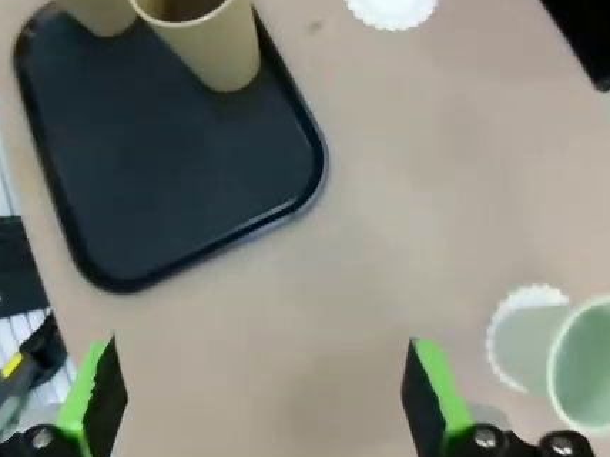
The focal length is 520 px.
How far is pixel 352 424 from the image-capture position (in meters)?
0.44

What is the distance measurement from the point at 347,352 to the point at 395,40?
0.30 m

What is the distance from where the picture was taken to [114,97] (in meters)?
0.49

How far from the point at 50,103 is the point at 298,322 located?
1.129ft

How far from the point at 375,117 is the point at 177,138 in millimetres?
189

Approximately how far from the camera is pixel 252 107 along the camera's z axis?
1.572 feet

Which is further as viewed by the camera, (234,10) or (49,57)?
(49,57)

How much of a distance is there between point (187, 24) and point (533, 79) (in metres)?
0.34

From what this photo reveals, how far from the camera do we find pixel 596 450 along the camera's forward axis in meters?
0.43

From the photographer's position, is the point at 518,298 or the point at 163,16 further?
the point at 518,298

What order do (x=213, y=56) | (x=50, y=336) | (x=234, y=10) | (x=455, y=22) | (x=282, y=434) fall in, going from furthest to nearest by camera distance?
(x=50, y=336) → (x=455, y=22) → (x=282, y=434) → (x=213, y=56) → (x=234, y=10)

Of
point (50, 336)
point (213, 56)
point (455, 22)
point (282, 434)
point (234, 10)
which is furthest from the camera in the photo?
point (50, 336)

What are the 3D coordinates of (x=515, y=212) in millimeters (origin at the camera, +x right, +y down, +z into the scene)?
(197, -13, 458)

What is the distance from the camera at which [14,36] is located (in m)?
0.51

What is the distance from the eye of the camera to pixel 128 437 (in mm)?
449

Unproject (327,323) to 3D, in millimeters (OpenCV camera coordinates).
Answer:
(20, 85, 455)

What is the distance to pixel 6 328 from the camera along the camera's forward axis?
0.61 m

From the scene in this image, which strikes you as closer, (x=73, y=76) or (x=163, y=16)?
(x=163, y=16)

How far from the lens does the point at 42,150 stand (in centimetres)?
47.8

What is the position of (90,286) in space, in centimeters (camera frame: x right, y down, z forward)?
(-20.6, 5.8, 46.9)

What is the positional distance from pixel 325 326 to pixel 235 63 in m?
0.24

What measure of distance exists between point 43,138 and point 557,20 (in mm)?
693

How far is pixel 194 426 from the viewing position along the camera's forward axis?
44.9 centimetres
